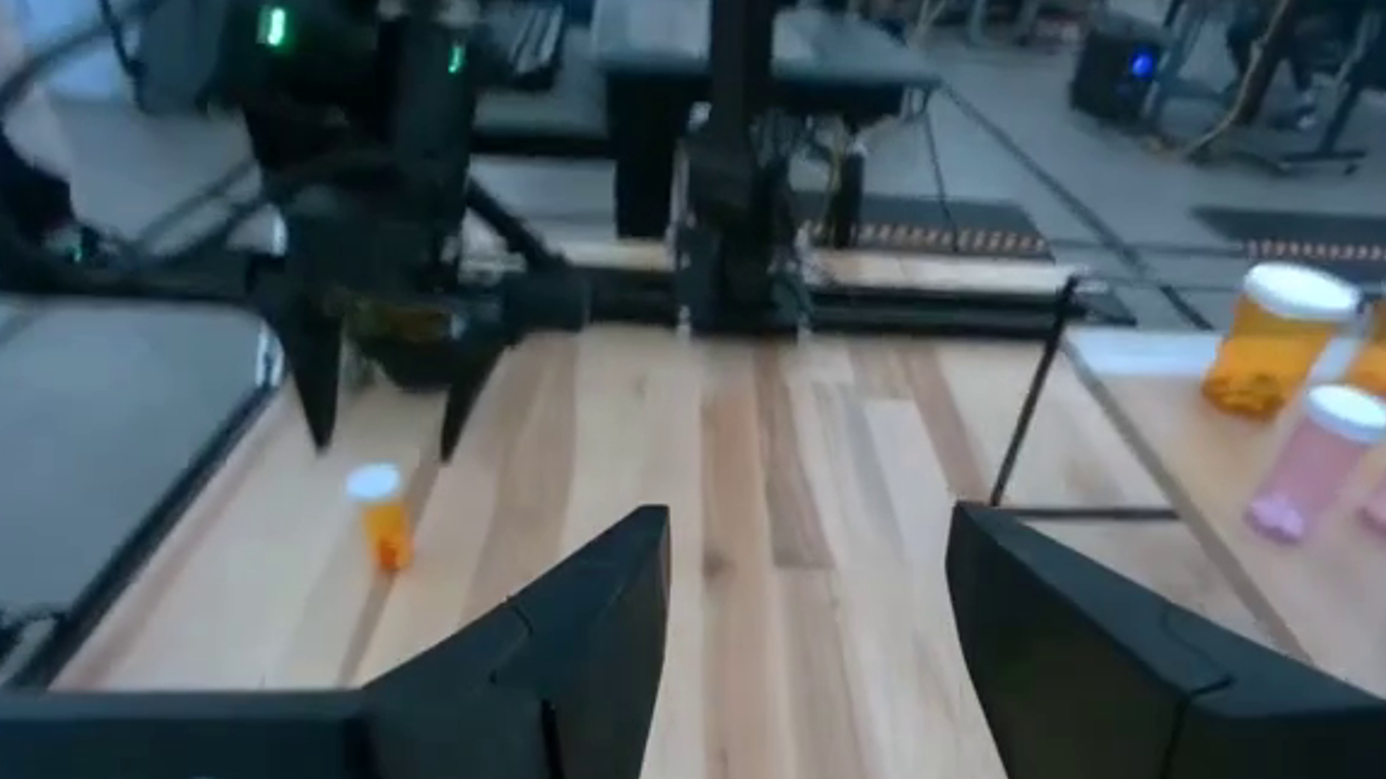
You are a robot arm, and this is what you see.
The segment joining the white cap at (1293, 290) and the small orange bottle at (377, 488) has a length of 47cm.
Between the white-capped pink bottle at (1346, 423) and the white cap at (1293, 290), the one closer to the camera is the white-capped pink bottle.
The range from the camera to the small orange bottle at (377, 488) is 42cm.
